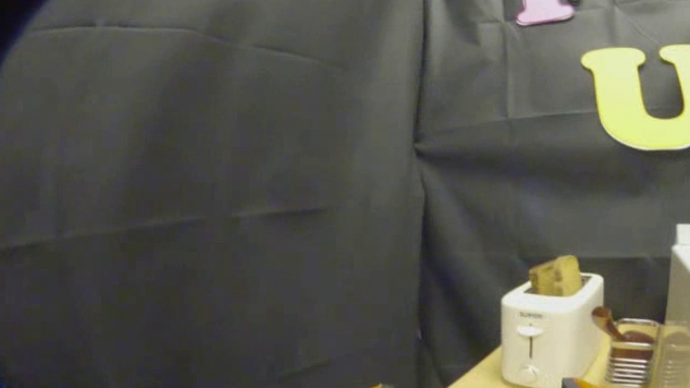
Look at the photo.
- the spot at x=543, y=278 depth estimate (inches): 18.2
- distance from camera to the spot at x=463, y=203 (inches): 34.9
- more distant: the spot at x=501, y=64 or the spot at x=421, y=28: spot at x=421, y=28
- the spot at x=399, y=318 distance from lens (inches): 32.1
